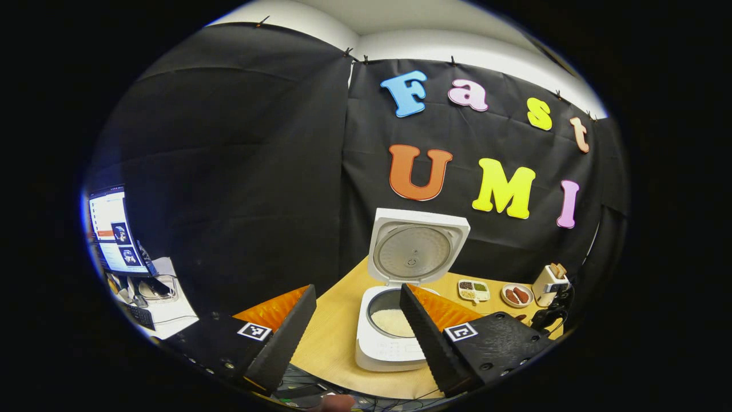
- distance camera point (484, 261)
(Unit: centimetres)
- 75.5 cm
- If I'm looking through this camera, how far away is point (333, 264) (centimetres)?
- 103.7 cm
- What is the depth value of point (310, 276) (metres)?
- 0.928 m
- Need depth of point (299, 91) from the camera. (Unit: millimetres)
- 640 mm
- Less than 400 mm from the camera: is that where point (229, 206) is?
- no
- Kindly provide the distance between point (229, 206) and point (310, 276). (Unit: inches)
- 24.4 in
